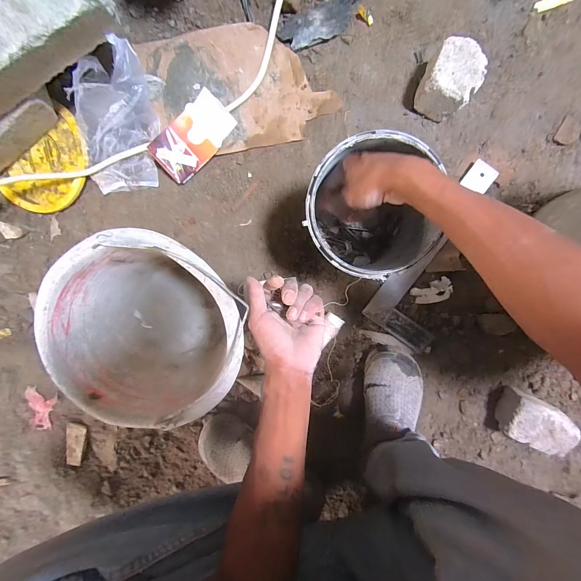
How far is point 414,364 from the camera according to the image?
0.474m

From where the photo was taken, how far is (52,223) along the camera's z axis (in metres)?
0.517

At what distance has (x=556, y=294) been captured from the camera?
20.0 centimetres

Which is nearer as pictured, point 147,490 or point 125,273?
point 125,273

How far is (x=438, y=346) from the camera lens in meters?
0.501

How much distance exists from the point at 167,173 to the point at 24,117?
0.223 m

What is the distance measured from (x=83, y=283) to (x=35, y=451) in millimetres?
438

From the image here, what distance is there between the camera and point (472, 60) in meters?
0.404

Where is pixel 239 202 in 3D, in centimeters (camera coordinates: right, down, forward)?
(-8.7, -15.1, 48.4)

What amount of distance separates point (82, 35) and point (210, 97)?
6.46 inches

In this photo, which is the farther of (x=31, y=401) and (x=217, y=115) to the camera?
(x=31, y=401)

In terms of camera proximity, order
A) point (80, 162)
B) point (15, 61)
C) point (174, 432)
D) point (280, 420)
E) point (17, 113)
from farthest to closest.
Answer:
point (174, 432)
point (80, 162)
point (17, 113)
point (15, 61)
point (280, 420)

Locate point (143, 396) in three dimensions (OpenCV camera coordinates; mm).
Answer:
(-206, 148, 393)

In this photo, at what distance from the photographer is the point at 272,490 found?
293mm

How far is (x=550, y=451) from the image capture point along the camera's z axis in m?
0.479

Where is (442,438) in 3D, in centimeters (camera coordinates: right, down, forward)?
(28.7, 27.9, 52.9)

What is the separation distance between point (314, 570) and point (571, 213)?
1.836 feet

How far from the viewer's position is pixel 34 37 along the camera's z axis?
1.077 feet

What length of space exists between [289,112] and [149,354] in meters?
0.469

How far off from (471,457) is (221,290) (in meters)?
0.568

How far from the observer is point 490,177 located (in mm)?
447

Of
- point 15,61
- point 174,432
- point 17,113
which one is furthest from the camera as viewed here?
point 174,432

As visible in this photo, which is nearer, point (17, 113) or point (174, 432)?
point (17, 113)
